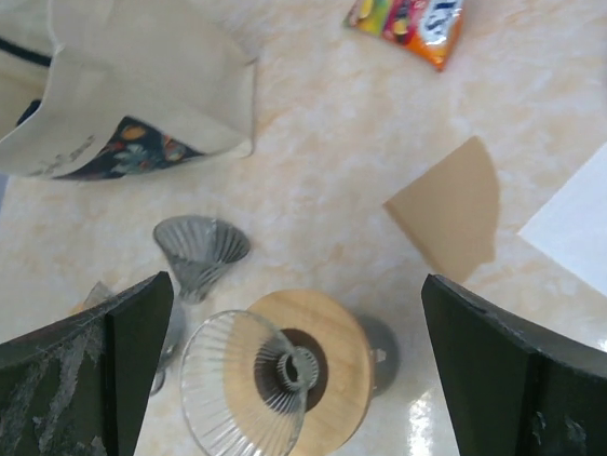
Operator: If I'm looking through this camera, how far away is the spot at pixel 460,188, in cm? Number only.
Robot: 42.5
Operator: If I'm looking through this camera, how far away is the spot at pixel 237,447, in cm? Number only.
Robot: 30.1
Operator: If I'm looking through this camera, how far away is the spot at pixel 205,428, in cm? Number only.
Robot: 30.1
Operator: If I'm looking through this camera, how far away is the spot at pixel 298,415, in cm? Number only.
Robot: 29.5
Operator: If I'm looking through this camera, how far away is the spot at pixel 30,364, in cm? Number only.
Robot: 7.4
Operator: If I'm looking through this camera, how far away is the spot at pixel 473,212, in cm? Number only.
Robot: 41.4
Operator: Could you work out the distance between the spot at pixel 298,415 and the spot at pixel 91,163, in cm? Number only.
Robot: 37.3
